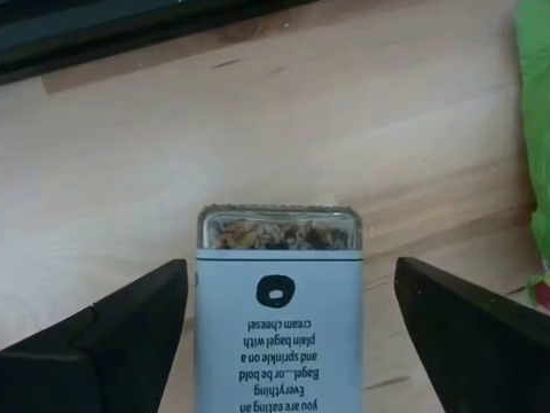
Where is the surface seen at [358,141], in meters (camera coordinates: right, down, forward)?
(0.029, -0.023, 0.131)

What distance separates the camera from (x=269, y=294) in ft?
0.261

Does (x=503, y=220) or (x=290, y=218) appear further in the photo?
(x=503, y=220)

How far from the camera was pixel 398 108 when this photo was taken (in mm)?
134

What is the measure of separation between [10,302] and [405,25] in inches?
6.42

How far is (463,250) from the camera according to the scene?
0.135 m

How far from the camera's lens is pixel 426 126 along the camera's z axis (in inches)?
5.33

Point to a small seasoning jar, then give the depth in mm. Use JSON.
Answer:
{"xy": [279, 310], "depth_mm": 80}

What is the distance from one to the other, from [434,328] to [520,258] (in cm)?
7.3

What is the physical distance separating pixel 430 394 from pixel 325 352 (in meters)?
0.073

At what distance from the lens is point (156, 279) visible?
8.7 cm

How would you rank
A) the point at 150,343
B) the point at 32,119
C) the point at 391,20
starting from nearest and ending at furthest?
the point at 150,343 → the point at 32,119 → the point at 391,20

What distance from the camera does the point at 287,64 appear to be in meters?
0.129

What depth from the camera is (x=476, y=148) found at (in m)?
0.138

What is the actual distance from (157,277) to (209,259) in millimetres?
18

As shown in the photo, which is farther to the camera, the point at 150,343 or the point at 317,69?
the point at 317,69

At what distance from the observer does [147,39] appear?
122 mm

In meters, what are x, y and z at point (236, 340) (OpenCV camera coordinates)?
(-0.008, 0.028, 0.078)
